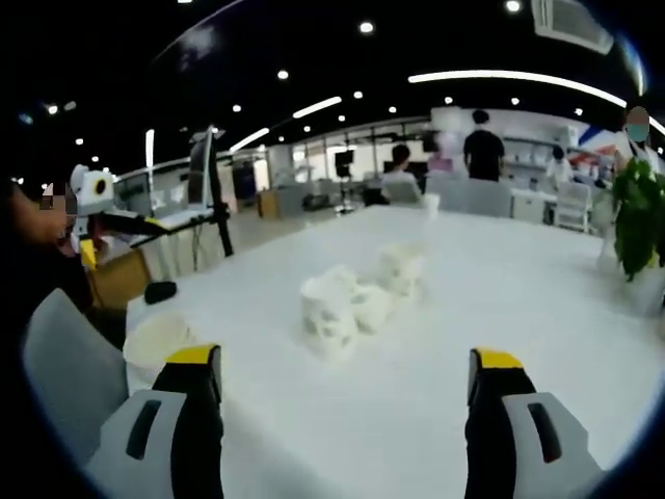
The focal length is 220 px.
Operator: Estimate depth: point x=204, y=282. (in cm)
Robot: Approximately 43.2 cm.
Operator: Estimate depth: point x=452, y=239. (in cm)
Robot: Its depth is about 57.2 cm.
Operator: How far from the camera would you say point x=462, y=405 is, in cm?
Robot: It's 13.9 cm away.
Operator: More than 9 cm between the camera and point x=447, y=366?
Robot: Yes
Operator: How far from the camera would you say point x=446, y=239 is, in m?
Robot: Close to 0.577 m.
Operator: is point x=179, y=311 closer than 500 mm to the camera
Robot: Yes
